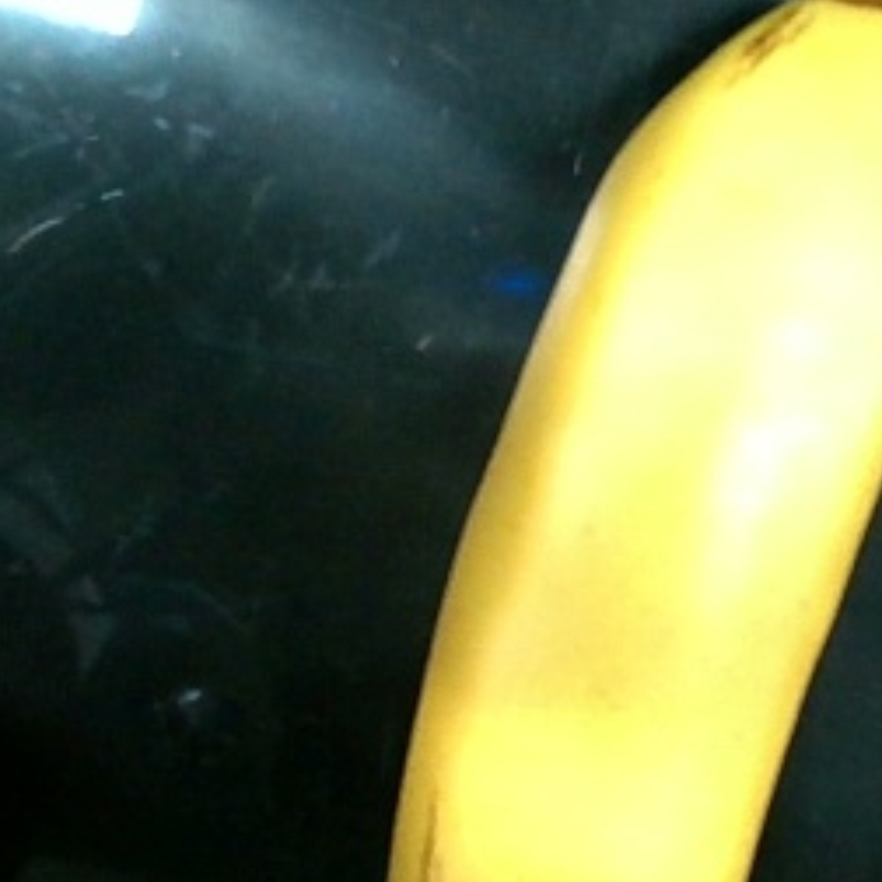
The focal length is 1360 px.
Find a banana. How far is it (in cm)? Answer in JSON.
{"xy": [736, 337], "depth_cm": 11.6}
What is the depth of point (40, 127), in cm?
15.1
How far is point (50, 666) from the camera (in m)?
0.16
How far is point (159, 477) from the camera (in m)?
0.16
